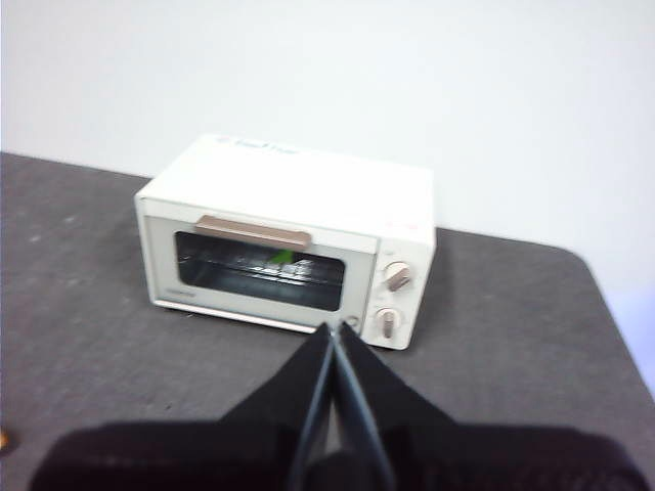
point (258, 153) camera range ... 67cm
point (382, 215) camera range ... 57cm
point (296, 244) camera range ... 53cm
